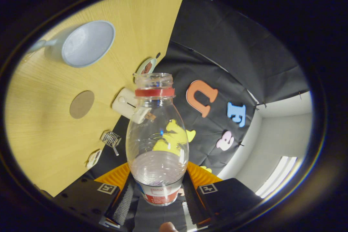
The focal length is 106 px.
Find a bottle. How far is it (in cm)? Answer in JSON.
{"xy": [157, 138], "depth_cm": 8.2}
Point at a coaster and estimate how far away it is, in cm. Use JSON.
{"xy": [82, 104], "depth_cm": 26.3}
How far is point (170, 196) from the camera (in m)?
0.099
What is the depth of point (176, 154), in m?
0.085
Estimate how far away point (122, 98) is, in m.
0.437
